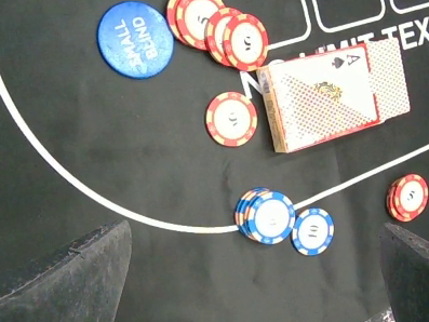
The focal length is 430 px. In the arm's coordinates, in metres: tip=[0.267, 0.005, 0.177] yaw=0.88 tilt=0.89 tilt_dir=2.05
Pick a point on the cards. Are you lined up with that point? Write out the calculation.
Cards: at (332, 93)
Where the gripper would land if lowered vertically: (155, 190)
Gap right in the image ≈ 0.131 m
Gap up in the image ≈ 0.072 m
Image right, in the arm's axes = (cos(yaw), sin(yaw)) = (cos(0.88), sin(0.88)) = (0.637, 0.771)
Image up, in the arm's axes = (-sin(yaw), cos(yaw)) = (-0.771, 0.637)
Move = gap right × image right + gap up × image up = 0.131 × (0.637, 0.771) + 0.072 × (-0.771, 0.637) = (0.028, 0.147) m
New position = tip + move = (0.267, 0.005) + (0.028, 0.147) = (0.295, 0.152) m
Distance to move = √(0.028² + 0.147²) = 0.150 m
Lined up (within 0.02 m)? 0.150 ≥ 0.02, so no
